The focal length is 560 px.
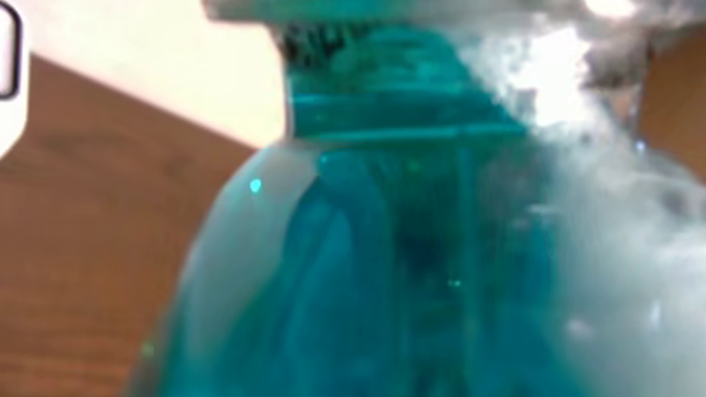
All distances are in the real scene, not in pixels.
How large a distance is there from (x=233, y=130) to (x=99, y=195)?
24.8 cm

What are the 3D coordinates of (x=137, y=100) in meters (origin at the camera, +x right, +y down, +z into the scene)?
(-0.248, -0.112, 0.707)

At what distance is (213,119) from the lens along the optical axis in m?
0.778

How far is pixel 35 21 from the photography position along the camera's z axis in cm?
58.3

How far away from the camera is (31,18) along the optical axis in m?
0.581

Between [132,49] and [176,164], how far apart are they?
13.7 centimetres

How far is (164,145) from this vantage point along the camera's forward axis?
2.319ft

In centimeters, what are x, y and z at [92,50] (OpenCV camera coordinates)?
(-26.3, -15.0, 62.9)

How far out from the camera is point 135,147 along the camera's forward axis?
66.9cm

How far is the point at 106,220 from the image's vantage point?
586 mm

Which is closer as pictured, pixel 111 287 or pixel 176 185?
pixel 111 287

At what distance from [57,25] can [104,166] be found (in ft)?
0.455

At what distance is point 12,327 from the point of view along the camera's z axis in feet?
1.527

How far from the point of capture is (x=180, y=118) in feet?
2.476

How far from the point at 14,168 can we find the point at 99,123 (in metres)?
0.120

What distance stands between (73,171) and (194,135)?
0.638ft

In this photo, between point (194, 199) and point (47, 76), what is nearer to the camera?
point (47, 76)

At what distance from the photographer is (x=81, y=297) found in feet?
1.712

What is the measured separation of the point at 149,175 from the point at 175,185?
0.032m

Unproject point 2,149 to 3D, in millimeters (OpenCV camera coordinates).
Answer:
(-279, -38, 497)

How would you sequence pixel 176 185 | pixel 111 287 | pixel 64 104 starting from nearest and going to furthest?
pixel 111 287
pixel 64 104
pixel 176 185

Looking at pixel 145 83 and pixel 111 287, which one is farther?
pixel 145 83

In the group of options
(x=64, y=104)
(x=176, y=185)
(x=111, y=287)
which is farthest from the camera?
(x=176, y=185)
